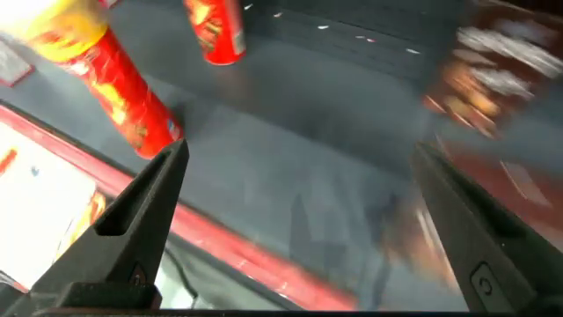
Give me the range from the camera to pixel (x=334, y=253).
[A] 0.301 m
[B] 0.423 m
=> A
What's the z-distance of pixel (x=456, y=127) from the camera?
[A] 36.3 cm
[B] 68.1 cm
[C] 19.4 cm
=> A
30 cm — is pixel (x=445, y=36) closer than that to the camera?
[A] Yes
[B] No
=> B
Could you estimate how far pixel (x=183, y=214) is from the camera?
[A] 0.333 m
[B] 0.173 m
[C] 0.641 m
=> A
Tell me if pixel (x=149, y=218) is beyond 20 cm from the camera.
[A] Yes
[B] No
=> B
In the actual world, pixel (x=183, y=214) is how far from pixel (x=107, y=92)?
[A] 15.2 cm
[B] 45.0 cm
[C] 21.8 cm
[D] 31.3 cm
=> A
